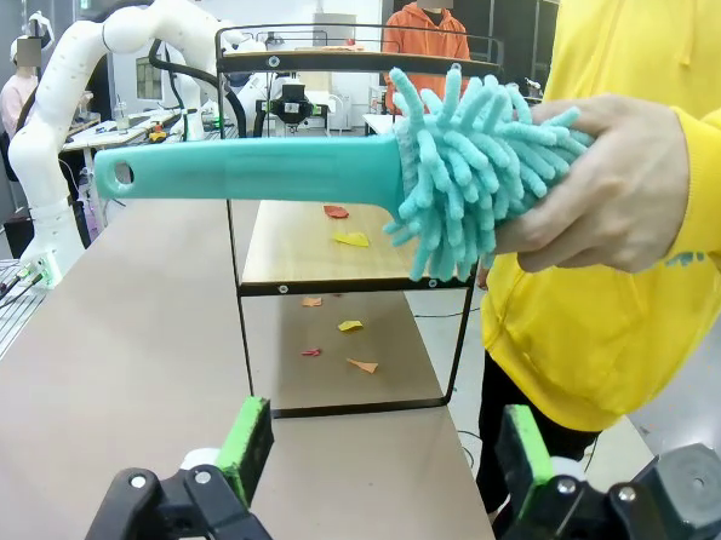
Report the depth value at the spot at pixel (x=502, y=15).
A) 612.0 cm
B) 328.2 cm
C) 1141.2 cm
B
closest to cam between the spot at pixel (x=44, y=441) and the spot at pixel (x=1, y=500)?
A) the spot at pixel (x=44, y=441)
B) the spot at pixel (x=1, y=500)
B
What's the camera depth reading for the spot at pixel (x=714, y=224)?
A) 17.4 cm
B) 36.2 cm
A
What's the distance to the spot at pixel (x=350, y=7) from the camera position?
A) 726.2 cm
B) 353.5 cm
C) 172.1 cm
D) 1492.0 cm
B
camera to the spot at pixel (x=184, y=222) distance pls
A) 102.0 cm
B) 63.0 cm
A
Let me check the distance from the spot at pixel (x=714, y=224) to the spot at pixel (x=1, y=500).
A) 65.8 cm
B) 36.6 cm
A
